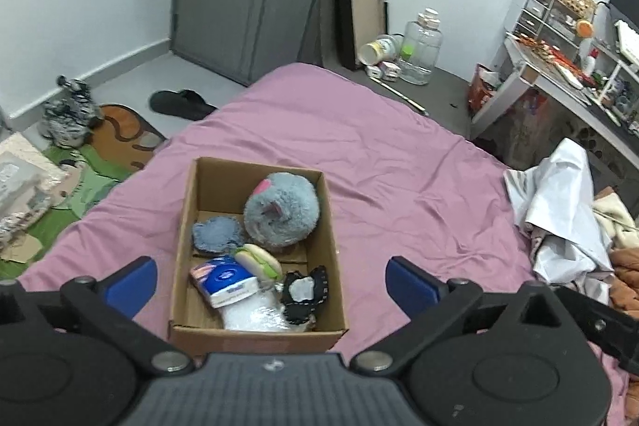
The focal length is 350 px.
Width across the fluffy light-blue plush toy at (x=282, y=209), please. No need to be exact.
around 88 mm

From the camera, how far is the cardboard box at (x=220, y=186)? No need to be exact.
around 421 mm

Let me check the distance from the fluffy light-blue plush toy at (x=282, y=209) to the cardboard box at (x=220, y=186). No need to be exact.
around 95 mm

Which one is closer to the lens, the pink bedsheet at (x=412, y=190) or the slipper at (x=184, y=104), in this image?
the pink bedsheet

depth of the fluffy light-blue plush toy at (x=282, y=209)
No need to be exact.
around 365 mm

